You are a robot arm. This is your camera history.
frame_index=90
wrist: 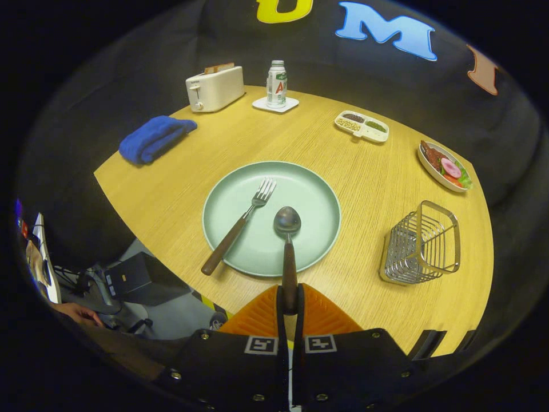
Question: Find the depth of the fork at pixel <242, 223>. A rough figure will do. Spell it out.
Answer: Twenty-five centimetres

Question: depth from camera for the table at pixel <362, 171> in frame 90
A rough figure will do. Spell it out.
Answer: Thirty-five centimetres

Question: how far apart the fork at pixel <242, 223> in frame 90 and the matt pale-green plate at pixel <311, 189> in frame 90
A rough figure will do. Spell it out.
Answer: Thirteen centimetres

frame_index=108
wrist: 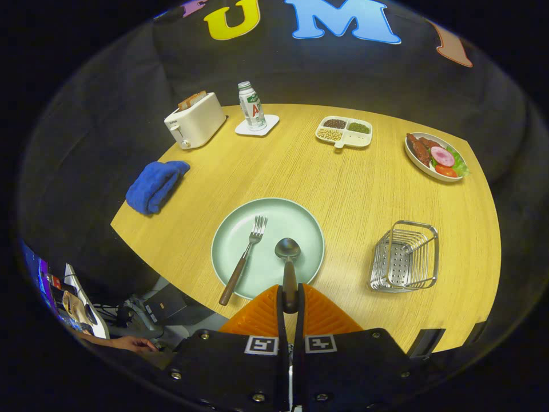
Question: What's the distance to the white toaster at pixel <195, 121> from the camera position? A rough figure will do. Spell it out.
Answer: Fifty-one centimetres

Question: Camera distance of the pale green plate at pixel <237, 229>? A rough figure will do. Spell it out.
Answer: Thirty-six centimetres

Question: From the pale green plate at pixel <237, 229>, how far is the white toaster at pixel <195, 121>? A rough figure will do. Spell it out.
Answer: Forty-four centimetres

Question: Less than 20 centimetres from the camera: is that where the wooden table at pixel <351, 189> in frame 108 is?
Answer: Nope

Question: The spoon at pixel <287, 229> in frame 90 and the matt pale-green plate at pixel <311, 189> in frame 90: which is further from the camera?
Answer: The matt pale-green plate

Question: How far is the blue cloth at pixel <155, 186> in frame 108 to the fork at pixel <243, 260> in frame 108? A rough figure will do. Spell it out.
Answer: Thirty-four centimetres

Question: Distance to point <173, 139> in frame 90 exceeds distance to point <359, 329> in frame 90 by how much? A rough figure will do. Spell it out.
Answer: Thirty-two centimetres

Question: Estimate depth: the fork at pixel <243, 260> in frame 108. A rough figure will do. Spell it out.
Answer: Thirty centimetres

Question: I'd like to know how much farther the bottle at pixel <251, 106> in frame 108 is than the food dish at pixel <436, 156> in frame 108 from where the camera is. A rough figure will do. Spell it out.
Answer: Sixteen centimetres

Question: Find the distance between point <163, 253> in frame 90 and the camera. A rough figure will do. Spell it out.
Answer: Twenty-five centimetres

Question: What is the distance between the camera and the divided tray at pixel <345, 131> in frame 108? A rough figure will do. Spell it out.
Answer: Forty-six centimetres

